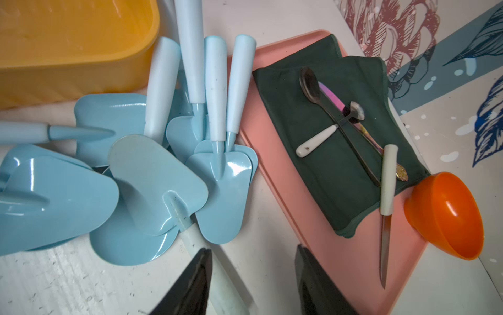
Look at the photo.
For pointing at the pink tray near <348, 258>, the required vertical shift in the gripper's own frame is down.
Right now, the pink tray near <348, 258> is 20.9 cm from the gripper tips.
